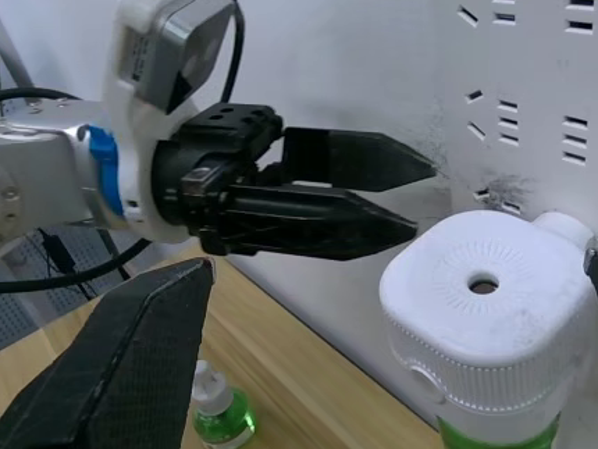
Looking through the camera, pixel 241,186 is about 227 millimetres away.
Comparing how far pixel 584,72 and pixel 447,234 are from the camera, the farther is pixel 447,234.
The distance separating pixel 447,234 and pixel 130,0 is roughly 133 millimetres.
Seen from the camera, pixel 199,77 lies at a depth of 224 millimetres.
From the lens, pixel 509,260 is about 153 millimetres away.
